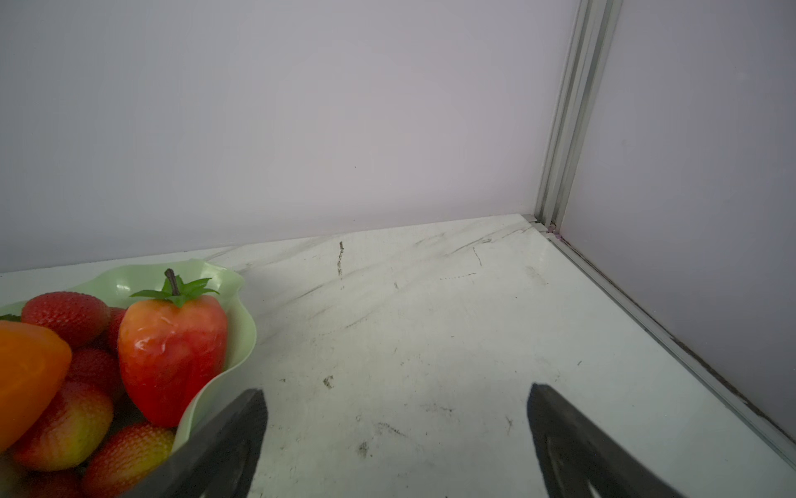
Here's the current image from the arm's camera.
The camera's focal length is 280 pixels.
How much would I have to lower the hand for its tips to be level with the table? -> Roughly 4.5 inches.
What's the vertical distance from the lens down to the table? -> Roughly 8.1 inches.
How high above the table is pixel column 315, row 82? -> Roughly 7.2 inches.
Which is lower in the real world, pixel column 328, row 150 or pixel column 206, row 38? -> Pixel column 328, row 150.
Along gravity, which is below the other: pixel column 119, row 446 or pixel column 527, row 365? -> Pixel column 527, row 365.
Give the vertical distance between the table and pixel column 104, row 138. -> Roughly 5.5 inches.
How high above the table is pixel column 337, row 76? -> Roughly 7.4 inches.
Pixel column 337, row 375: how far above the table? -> Roughly 0.0 inches.
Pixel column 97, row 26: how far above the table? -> Roughly 9.6 inches.
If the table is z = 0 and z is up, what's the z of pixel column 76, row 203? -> Roughly 2.6 inches.
